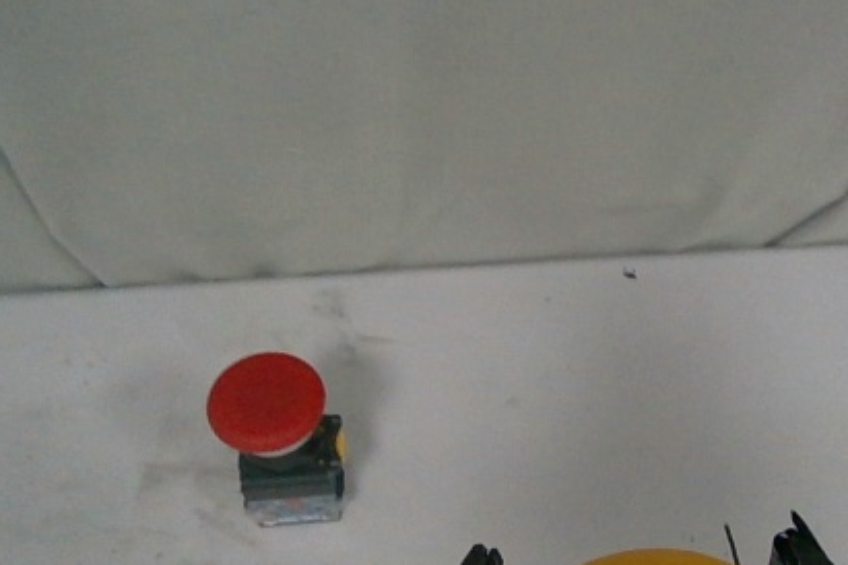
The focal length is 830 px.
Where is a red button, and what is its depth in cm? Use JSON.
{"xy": [269, 401], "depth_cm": 27.0}
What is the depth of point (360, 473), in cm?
33.9
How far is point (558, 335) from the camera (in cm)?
38.5
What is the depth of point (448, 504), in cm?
33.5
